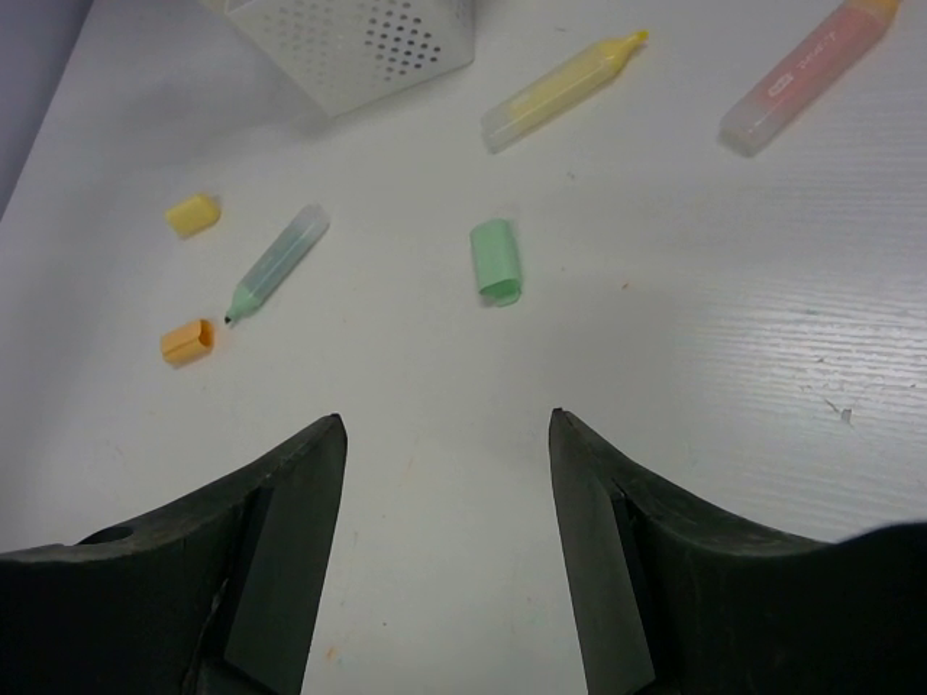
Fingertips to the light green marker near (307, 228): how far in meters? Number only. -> 0.278
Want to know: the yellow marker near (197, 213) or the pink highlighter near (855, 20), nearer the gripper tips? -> pink highlighter
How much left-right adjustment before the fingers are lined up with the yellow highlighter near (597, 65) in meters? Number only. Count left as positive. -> -0.080
